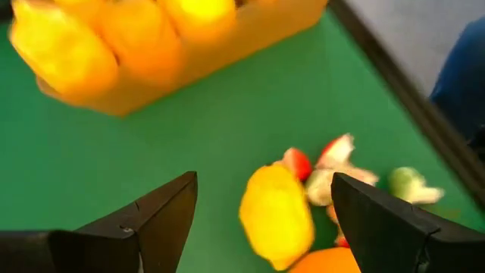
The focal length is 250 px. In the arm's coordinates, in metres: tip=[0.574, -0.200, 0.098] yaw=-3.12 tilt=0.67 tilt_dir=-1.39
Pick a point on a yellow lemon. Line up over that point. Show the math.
Yellow lemon: pixel (276, 216)
Going straight down, the gripper lands at: (271, 193)
Offset right in the image ~ 0.003 m
Offset up in the image ~ -0.015 m
Image right, in the arm's axes = (cos(yaw), sin(yaw)) = (cos(-3.12), sin(-3.12)) = (-1.000, -0.022)
Image up, in the arm's axes = (-sin(yaw), cos(yaw)) = (0.022, -1.000)
Move = offset right * image right + offset up * image up = 0.003 * (-1.000, -0.022) + (-0.015) * (0.022, -1.000) = (-0.003, 0.015) m
New position = tip + move = (0.574, -0.200) + (-0.003, 0.015) = (0.571, -0.185) m
Distance to move = sqrt((-0.003)**2 + 0.015**2) = 0.015 m
Lined up before moving (within 0.02 m)? 0.015 < 0.02, so yes
